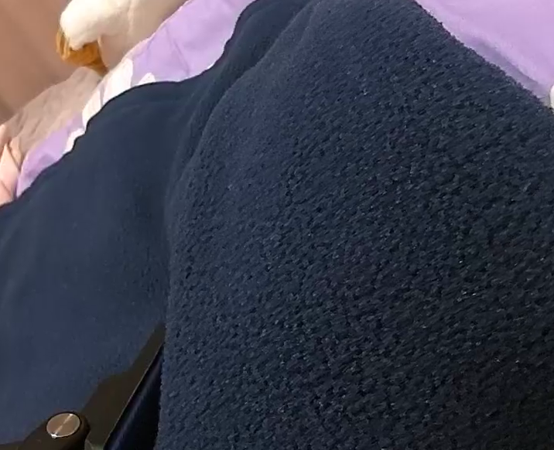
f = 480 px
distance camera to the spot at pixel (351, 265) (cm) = 5.9
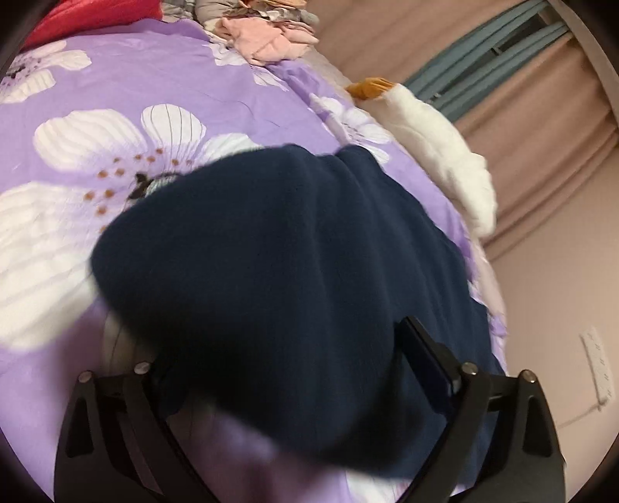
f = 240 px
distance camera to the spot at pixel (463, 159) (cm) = 48.6
